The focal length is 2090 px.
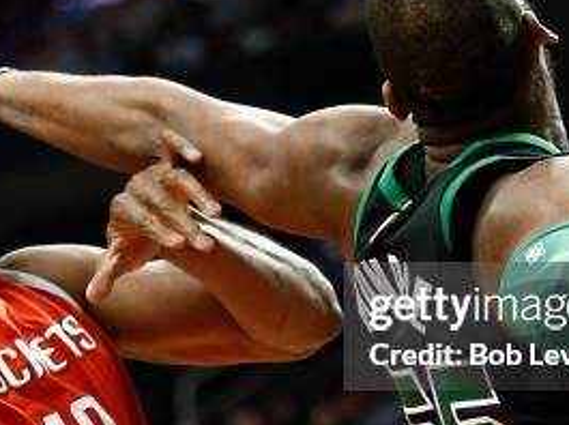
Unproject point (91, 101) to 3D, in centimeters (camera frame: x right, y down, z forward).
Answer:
(-41, -23, 437)

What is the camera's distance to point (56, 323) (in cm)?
478

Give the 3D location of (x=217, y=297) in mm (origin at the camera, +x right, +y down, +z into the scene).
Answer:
(-152, 194, 4785)

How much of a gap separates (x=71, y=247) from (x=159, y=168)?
996 mm

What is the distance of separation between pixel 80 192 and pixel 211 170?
16.9 m

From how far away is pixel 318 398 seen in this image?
583 inches

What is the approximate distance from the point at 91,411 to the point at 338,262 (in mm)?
10517

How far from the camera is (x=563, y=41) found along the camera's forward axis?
16.9m

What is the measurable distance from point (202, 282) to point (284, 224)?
720 millimetres

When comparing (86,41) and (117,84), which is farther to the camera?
(86,41)

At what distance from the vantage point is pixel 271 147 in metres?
4.06

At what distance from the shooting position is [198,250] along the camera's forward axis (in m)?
4.21

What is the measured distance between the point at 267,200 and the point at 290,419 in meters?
10.4

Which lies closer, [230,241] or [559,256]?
[559,256]

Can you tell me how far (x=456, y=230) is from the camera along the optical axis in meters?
3.32

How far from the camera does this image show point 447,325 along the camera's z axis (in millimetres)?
3373

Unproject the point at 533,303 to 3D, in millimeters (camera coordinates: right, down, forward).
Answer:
(353, 129, 2980)

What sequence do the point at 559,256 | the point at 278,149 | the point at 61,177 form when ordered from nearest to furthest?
the point at 559,256 → the point at 278,149 → the point at 61,177

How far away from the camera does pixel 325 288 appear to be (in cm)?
493

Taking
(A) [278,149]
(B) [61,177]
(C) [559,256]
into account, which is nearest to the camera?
(C) [559,256]

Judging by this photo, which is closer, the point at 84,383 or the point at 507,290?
the point at 507,290

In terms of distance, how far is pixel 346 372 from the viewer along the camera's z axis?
368cm

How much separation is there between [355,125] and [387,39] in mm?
510
